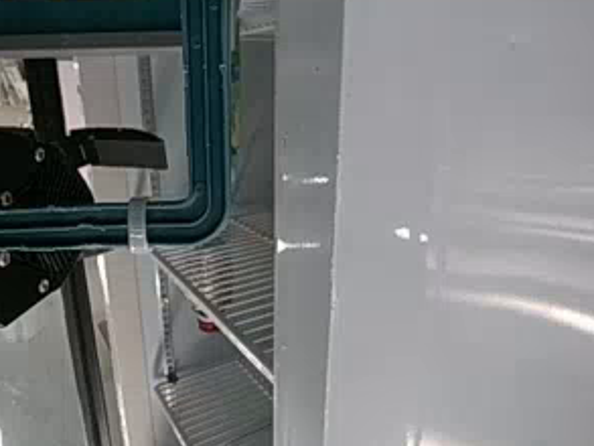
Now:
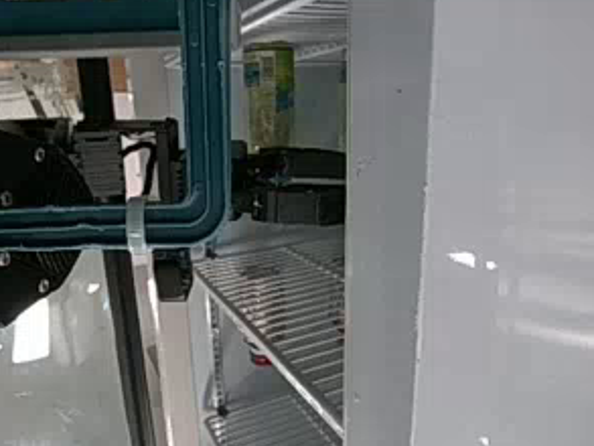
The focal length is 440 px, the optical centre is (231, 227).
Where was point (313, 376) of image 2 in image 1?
[254, 335]
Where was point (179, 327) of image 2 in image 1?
[129, 298]
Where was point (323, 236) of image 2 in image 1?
[267, 208]
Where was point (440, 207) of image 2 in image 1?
[351, 173]
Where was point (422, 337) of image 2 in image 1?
[336, 287]
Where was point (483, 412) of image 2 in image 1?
[390, 352]
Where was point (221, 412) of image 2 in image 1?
[171, 379]
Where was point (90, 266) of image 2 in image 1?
hidden
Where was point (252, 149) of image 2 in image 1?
hidden
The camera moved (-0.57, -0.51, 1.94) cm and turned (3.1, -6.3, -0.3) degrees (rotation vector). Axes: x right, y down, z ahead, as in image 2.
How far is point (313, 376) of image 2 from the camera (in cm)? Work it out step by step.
Same point in image 1: (254, 335)
Lens distortion: small
Corrected for the turn = (254, 335) rotated by (-3.1, 6.3, 0.3) degrees = (303, 362)
Disparity in y = 362 - 376 = -14 px
Pixels from centre = 362 - 227 = 135 px
Depth = (focal length × move down - pixels from centre × move ahead) / disparity = (440 × (-0.51) - 135 × 1.94) / (-14) = (-224.4 - 261.9) / (-14) = -486.3 / (-14) = 34.7 cm
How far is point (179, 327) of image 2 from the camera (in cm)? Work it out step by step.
Same point in image 1: (129, 298)
Lens distortion: small
Corrected for the turn = (129, 298) rotated by (-3.1, 6.3, 0.3) degrees = (178, 321)
Disparity in y = 321 - 327 = -6 px, too small to triangulate
Depth ≈ 69.5 cm
